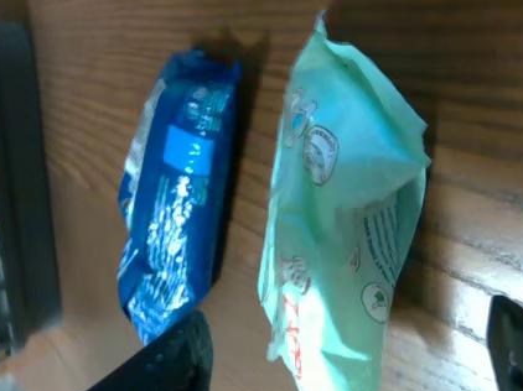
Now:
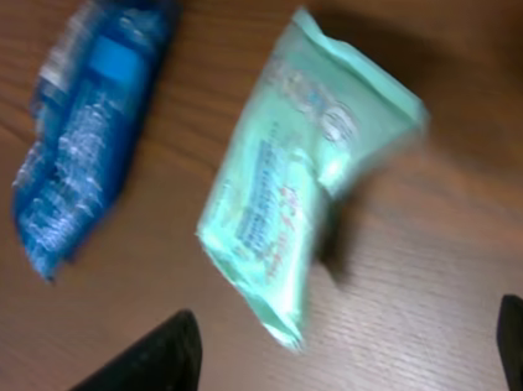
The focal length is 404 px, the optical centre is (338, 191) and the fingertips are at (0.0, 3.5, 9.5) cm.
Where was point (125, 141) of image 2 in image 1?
[213, 229]
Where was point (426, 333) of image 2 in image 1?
out of view
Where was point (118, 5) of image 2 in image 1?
[187, 83]
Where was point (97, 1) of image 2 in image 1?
[167, 82]
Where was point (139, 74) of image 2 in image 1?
[214, 161]
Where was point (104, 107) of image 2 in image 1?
[183, 203]
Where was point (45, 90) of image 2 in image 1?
[129, 187]
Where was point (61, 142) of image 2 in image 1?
[149, 240]
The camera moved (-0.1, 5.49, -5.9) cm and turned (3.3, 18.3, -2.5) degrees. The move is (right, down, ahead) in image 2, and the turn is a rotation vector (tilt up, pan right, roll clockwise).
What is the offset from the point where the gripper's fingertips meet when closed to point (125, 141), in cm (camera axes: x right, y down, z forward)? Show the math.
Match in image 1: (213, 229)
Lens distortion: small
With the camera's turn undone = (213, 229) rotated by (-3.3, -18.3, 2.5) degrees = (46, 252)
Shift in y = 252 - 141 = 111 px
Pixels from centre = 252 - 191 = 61 px
Depth = (focal length · move down - pixels from centre · move ahead) / shift = (404 · 5.49 - 61 · (-5.9)) / 111 = (2217.96 - (-359.9)) / 111 = 2577.86 / 111 = 23.2 cm
Right of the camera = (x - centre x) · depth / focal length = (125 - 338) · 23.2 / 404 = -12.2 cm
Down from the camera = (y - centre y) · depth / focal length = (141 - 191) · 23.2 / 404 = -2.9 cm
Offset = (right, down, depth) - fingertips = (-12.2, -2.9, 23.2) - (0.0, 3.5, 9.5) = (-12.2, -6.4, 13.7) cm
If I closed now, would that point be between the fingertips? no
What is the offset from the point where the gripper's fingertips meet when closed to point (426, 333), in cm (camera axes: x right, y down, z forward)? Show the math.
Match in image 1: out of view, so can't triangulate
Estimated depth ≈ 18.5 cm
Right of the camera = (x - centre x) · depth / focal length = (426 - 338) · 18.5 / 404 = 4.0 cm
Down from the camera = (y - centre y) · depth / focal length = (333 - 191) · 18.5 / 404 = 6.5 cm
Offset = (right, down, depth) - fingertips = (4.0, 6.5, 18.5) - (0.0, 3.5, 9.5) = (4.0, 3.0, 9.0) cm
If I closed now, would that point be between the fingertips? no
